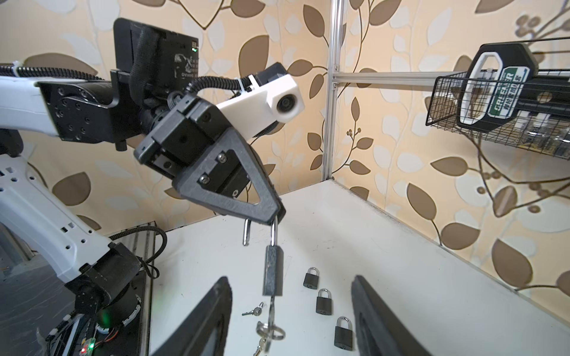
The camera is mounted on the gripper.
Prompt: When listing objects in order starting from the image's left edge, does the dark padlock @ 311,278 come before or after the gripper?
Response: after

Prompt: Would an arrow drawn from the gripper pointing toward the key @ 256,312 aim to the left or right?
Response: left

